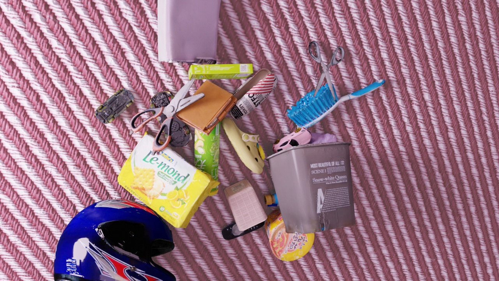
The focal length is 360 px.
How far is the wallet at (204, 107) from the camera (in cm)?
92.1
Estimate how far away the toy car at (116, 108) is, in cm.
90.9
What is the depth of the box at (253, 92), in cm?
98.4
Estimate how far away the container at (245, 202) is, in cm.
104.0
